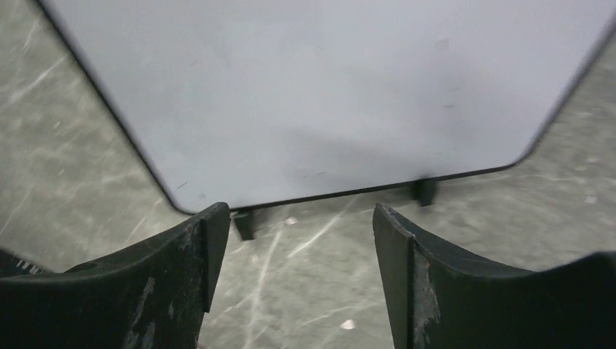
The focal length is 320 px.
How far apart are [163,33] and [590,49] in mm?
248

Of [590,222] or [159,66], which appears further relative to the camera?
[590,222]

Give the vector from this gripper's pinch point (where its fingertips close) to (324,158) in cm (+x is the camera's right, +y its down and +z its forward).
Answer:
(1.4, -3.0, 8.4)

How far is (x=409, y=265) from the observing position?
0.099m

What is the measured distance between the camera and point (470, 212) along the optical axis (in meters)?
0.297

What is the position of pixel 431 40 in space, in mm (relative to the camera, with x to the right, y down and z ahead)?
(65, -73, 173)

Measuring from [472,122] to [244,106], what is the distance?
0.162 metres

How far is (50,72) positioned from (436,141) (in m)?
0.351

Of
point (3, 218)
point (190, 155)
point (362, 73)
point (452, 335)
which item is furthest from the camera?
point (3, 218)

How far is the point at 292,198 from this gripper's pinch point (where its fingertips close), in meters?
0.115

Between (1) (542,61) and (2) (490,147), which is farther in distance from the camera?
(2) (490,147)

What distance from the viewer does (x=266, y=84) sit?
7.03 inches

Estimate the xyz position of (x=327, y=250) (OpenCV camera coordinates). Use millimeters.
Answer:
(12, 71, 288)

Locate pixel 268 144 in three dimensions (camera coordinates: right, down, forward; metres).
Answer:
(-0.031, -0.019, 0.214)

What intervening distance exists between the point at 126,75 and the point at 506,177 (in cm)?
32.0

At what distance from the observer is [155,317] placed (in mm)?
84

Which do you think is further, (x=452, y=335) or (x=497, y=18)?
(x=497, y=18)

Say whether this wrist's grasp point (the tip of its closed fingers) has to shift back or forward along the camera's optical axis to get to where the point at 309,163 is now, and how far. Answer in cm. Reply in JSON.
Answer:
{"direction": "forward", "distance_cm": 8.6}

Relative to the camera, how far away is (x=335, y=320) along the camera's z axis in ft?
0.927

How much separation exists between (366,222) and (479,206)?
11.0 cm

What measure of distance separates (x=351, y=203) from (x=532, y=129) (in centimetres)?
15.8

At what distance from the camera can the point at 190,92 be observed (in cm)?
17.5

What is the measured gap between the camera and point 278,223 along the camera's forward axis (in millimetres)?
288

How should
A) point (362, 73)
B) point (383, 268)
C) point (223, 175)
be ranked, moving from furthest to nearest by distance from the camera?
point (223, 175)
point (362, 73)
point (383, 268)

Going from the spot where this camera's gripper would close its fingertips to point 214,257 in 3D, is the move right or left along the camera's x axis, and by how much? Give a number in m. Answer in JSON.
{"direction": "left", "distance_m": 0.036}

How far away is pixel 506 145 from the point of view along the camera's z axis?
0.833 feet

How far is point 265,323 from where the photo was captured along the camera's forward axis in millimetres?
280
